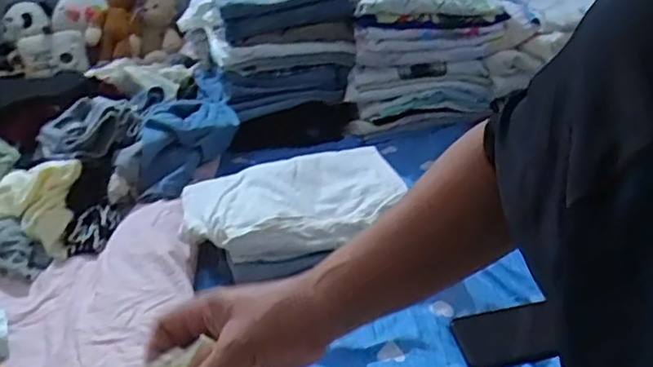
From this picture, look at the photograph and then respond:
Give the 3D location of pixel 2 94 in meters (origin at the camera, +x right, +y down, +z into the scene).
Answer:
(-0.615, -0.169, 1.183)

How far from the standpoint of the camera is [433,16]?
3.742 ft

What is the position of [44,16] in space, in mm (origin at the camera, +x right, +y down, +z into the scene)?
(-799, -473, 1770)

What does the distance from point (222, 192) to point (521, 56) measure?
63.6 cm

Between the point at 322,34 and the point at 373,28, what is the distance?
0.104 metres

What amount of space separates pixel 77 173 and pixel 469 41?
0.735 metres

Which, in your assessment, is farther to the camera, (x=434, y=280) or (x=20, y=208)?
(x=20, y=208)

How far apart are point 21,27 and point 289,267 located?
4.318ft

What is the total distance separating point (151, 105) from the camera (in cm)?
115.9

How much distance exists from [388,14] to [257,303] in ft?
2.769

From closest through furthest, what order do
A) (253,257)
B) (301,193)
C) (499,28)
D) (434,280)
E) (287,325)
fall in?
(287,325), (434,280), (253,257), (301,193), (499,28)

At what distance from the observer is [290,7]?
1148 millimetres

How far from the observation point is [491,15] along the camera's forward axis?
1.159m

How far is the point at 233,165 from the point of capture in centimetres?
119.1

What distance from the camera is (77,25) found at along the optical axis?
1.681 metres

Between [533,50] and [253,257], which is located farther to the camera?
[533,50]

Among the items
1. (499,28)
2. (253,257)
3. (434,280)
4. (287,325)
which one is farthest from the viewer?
(499,28)

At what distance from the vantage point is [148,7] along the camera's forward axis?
5.675 feet

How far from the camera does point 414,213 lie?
0.428 m

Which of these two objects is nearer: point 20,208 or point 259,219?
point 259,219

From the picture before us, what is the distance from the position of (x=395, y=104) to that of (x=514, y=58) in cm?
23.8

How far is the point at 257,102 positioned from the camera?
1.204 meters

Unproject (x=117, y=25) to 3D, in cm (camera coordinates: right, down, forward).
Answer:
(-56.5, -42.8, 169.3)
